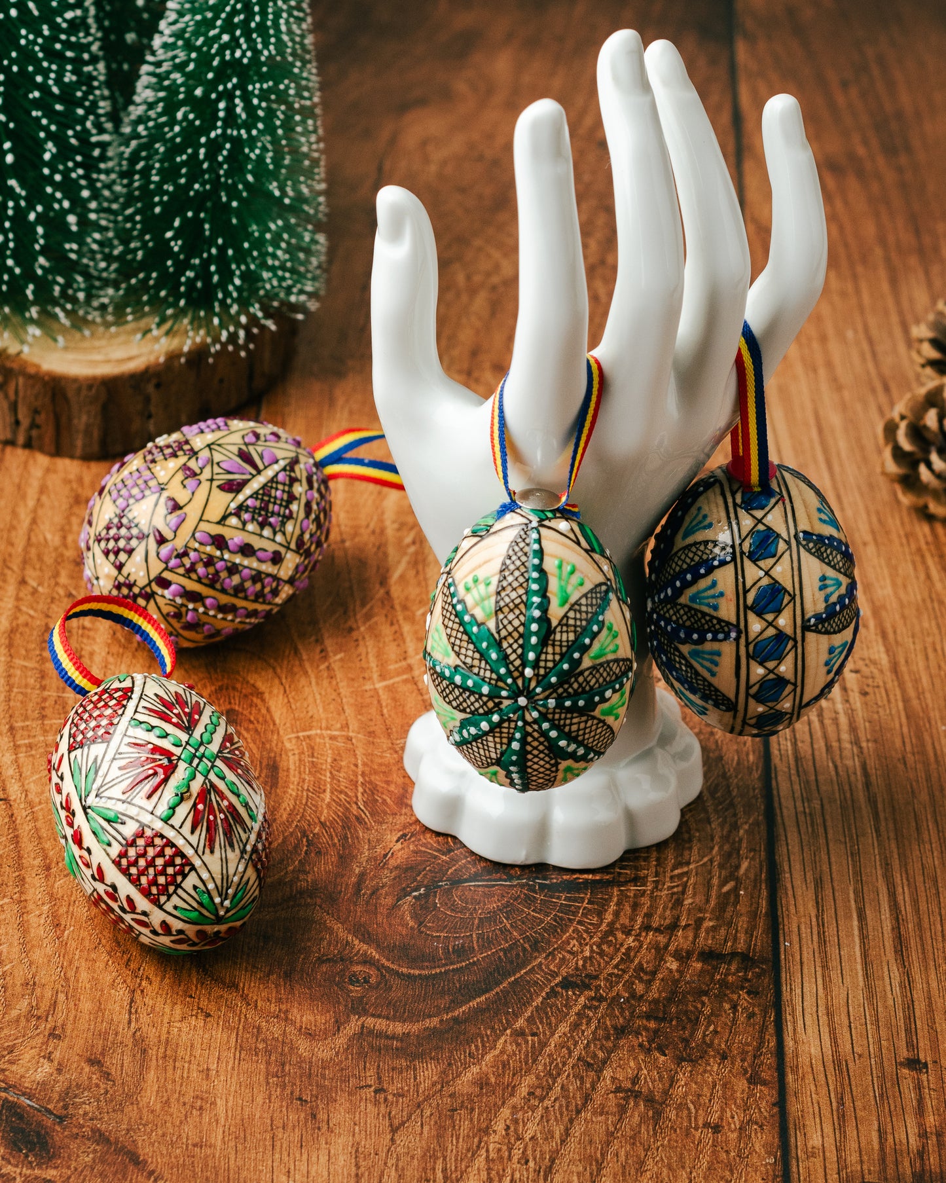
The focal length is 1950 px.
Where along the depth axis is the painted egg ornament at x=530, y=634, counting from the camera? About 385 mm.
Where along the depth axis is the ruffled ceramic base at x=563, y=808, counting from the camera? About 448 mm.
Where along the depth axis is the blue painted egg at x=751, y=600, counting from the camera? About 410 mm.
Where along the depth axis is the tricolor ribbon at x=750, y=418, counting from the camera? About 418 mm.
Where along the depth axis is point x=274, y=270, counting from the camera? About 581 mm.
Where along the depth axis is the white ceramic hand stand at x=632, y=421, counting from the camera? About 406 mm.
